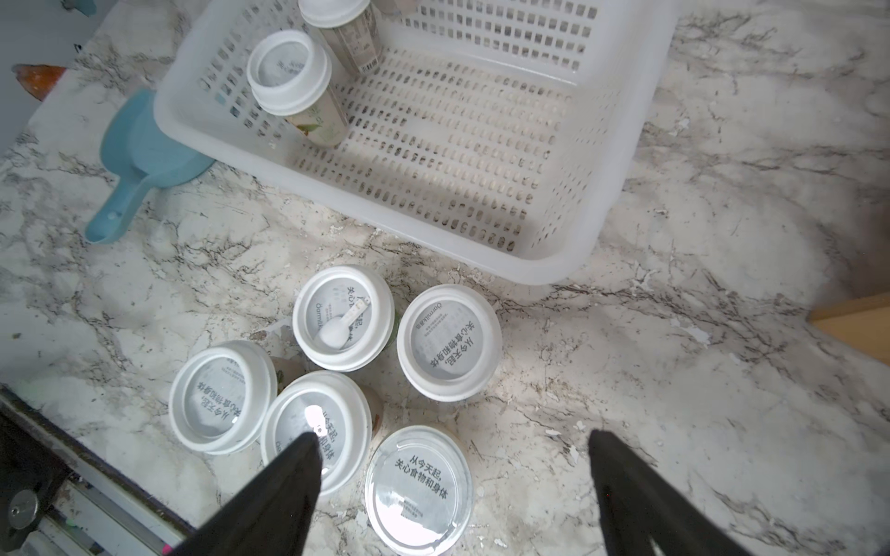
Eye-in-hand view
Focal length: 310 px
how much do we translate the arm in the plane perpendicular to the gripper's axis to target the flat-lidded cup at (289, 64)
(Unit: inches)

Slide 5.4 inches to the left and 4.7 inches up.

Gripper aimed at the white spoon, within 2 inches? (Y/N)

N

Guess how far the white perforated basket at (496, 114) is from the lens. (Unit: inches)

About 12.7 inches from the camera.

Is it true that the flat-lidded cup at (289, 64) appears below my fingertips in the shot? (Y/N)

N.

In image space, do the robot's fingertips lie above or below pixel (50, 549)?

The robot's fingertips appear above pixel (50, 549) in the picture.

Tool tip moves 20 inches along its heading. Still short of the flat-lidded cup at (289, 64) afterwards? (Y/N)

N

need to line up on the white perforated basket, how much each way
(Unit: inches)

Adjust 1.9 inches to the right and 3.3 inches up.

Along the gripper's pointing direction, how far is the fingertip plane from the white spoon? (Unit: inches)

4.4 inches or so.

